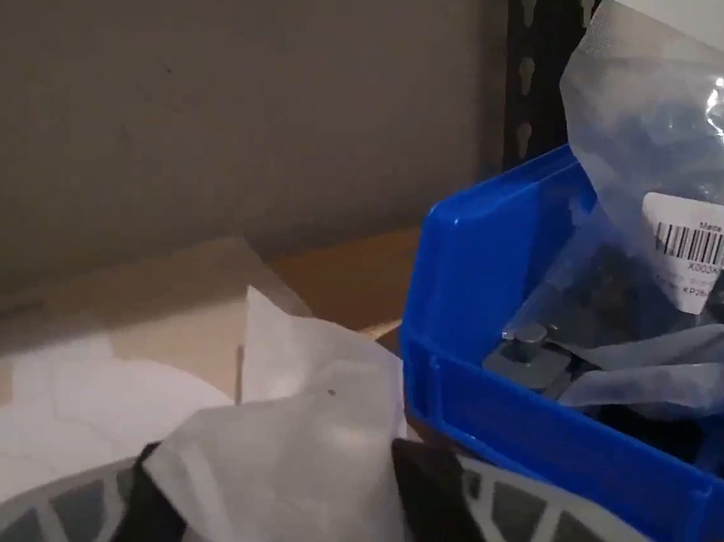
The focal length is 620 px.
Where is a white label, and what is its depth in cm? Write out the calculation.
Position in the image: (695, 232)
Edges: (676, 307), (696, 200)
Span in pixels = √((696 − 676)² + (307 − 200)²) = 109 px
True span ≈ 3.0 cm
Distance from the camera = focal length × true span / span in pixels = 620 × 3.0 / 109 = 17.1 cm
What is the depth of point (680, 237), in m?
0.159
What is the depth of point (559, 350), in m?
0.203
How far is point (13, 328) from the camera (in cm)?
20.1
